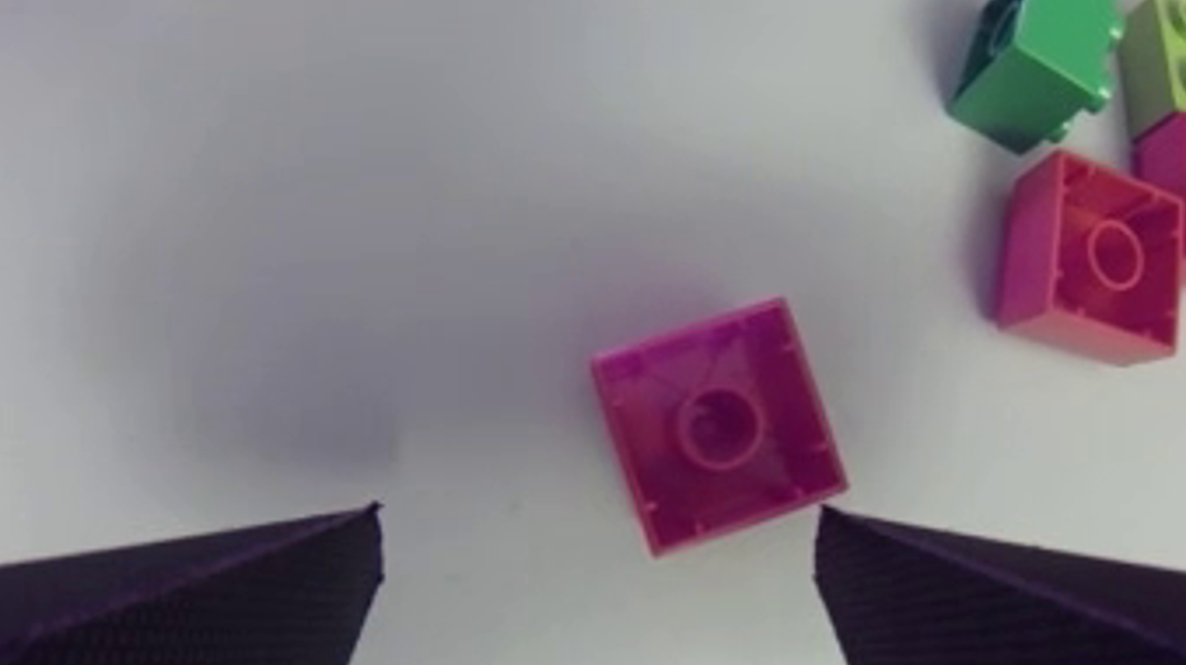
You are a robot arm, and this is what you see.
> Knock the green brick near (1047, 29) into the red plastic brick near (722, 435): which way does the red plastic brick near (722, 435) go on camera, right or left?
left
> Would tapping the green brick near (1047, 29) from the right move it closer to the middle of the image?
yes
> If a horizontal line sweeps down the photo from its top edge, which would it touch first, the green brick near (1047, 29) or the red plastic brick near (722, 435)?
the green brick
